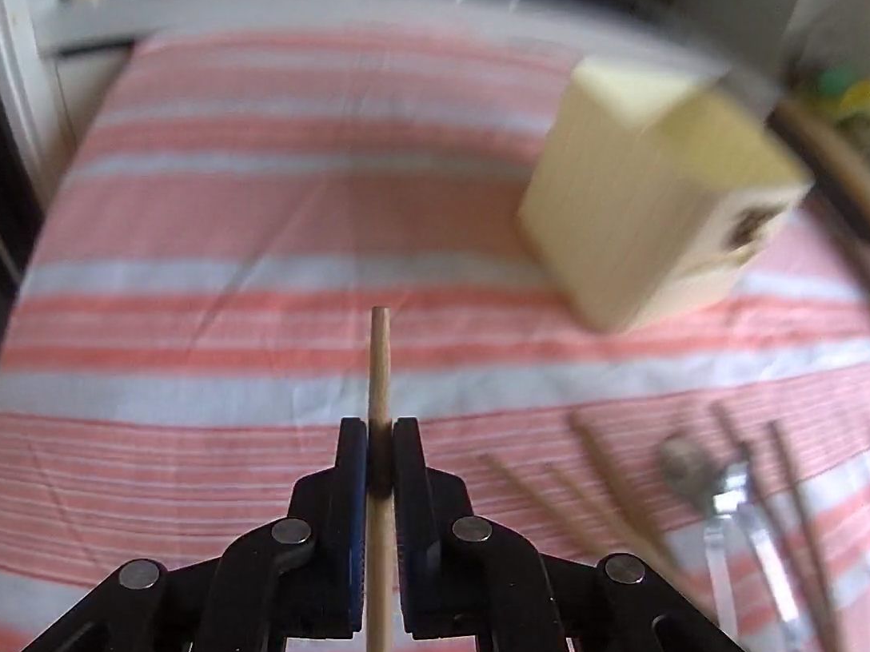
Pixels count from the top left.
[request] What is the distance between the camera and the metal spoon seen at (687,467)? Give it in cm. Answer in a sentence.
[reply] That's 23.4 centimeters.
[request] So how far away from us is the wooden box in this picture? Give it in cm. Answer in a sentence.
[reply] Its depth is about 22.6 centimeters.
